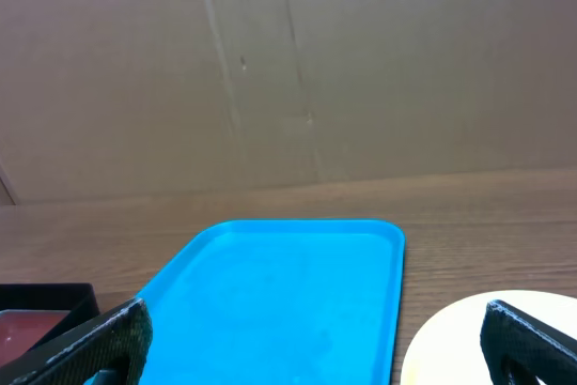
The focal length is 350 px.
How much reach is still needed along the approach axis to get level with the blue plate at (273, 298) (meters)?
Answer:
approx. 0.224 meters
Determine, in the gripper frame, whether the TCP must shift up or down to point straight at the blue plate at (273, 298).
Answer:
down
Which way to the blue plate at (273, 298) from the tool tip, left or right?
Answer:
left
